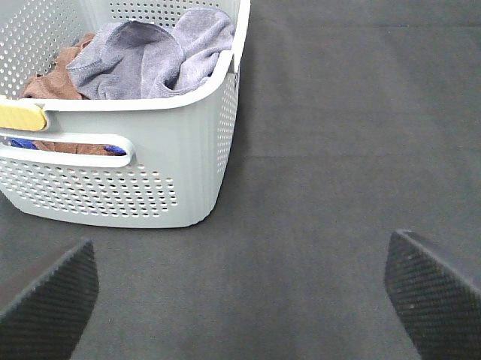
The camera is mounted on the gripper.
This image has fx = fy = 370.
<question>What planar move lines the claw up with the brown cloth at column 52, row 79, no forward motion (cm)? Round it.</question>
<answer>left 22 and up 1</answer>
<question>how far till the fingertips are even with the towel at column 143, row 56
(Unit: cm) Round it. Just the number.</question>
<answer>40</answer>
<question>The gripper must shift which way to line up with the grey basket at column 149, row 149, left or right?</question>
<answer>left</answer>
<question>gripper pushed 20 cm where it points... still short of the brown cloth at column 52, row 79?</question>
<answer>Yes</answer>
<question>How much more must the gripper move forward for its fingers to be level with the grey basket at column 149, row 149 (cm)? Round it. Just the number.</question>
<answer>17</answer>
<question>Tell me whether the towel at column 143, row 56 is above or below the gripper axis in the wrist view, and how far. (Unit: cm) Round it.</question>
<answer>up 3</answer>
